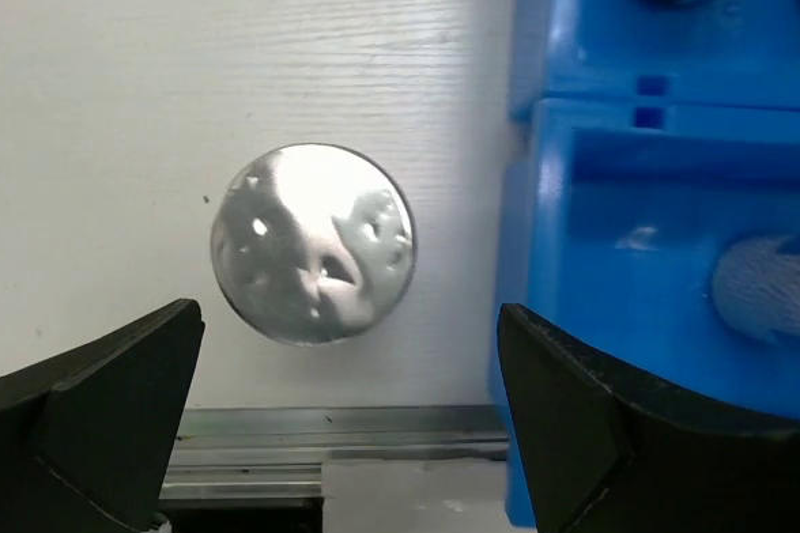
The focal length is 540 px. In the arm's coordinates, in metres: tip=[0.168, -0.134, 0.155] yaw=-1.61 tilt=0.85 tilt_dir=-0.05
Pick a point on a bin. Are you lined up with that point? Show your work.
Bin: pixel (648, 195)
Going straight down, the gripper lands at: (346, 313)
Offset right in the picture ≈ 0.159 m
Offset up in the picture ≈ 0.044 m
Picture right, in the arm's axes = (cos(yaw), sin(yaw)) = (cos(-1.61), sin(-1.61)) = (-0.039, -0.999)
Picture up, in the arm's axes = (-sin(yaw), cos(yaw)) = (0.999, -0.039)
Move = offset right * picture right + offset up * picture up = 0.159 * (-0.039, -0.999) + 0.044 * (0.999, -0.039) = (0.038, -0.161) m
Target = tip + move = (0.168, -0.134) + (0.038, -0.161) = (0.206, -0.295) m
Distance to move = sqrt(0.038^2 + (-0.161)^2) = 0.165 m
Lined up (within 0.02 m)? 0.165 >= 0.02, so no
